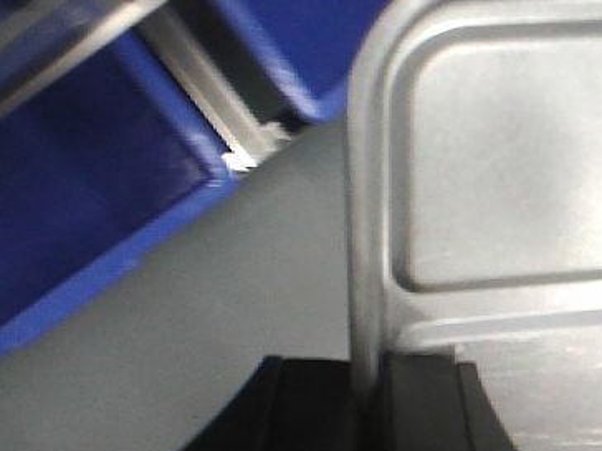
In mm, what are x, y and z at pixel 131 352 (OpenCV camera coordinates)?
(-206, 156, 1009)

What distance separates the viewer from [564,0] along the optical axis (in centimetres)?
11.7

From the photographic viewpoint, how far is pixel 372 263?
4.57 inches

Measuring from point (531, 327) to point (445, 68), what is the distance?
44mm

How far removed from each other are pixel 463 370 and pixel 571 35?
5.2cm

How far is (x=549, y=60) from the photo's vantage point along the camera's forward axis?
120 mm

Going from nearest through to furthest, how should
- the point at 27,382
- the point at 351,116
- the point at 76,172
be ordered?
the point at 351,116 → the point at 76,172 → the point at 27,382

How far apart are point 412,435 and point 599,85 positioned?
6.3cm

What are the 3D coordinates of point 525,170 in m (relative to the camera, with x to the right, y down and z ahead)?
(0.034, -0.008, 0.124)

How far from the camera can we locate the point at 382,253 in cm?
12.0

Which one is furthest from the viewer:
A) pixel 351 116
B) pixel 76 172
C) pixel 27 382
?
pixel 27 382

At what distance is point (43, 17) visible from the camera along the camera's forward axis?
0.430 metres

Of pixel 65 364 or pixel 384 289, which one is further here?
pixel 65 364

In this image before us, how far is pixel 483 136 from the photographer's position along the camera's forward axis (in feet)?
0.399

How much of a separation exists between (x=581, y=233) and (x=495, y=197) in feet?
0.052

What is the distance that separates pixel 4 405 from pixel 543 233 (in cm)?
97.7

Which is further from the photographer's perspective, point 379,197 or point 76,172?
point 76,172

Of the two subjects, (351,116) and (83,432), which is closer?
(351,116)

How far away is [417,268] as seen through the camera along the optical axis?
0.126 metres

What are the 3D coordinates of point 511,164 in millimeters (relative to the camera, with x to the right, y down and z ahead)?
(32, -9, 123)

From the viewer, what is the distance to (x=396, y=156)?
120 mm

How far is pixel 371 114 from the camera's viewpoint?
0.115 meters

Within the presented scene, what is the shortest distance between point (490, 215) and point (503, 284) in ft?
0.039
